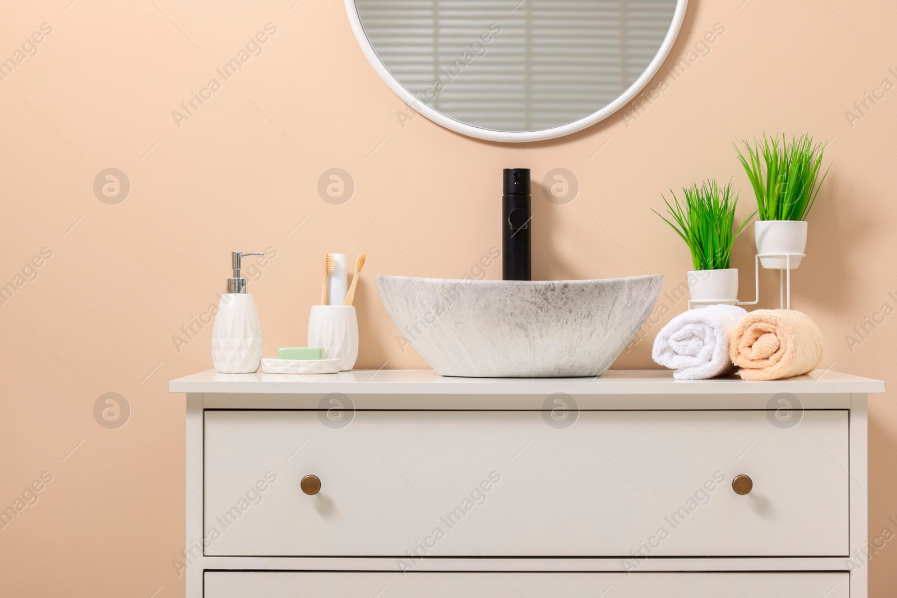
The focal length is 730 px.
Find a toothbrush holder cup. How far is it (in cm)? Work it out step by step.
Position in the image: (334, 333)
Opposite edges: (321, 305), (351, 369)
Apparent size = sqrt((351 - 321)**2 + (369 - 305)**2) = 71 px
True size ~ 11.1 cm
Distance = focal length * true size / apparent size = 730 * 11.1 / 71 = 114.1 cm
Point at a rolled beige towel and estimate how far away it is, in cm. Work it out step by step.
Position in the image: (775, 344)
Opposite edges: (729, 348), (822, 342)
Apparent size = sqrt((822 - 729)**2 + (348 - 342)**2) = 93 px
True size ~ 12.3 cm
Distance = focal length * true size / apparent size = 730 * 12.3 / 93 = 96.5 cm
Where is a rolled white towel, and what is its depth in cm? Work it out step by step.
Position in the image: (698, 342)
Opposite edges: (662, 365), (744, 310)
Apparent size = sqrt((744 - 662)**2 + (365 - 310)**2) = 99 px
True size ~ 13.7 cm
Distance = focal length * true size / apparent size = 730 * 13.7 / 99 = 101.0 cm
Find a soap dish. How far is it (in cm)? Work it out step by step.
Position in the image: (300, 366)
Opposite edges: (262, 366), (338, 366)
Apparent size = 338 - 262 = 76 px
True size ~ 11.0 cm
Distance = focal length * true size / apparent size = 730 * 11.0 / 76 = 105.7 cm
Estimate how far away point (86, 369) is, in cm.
125.8
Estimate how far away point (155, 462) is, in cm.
125.9
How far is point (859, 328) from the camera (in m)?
1.224
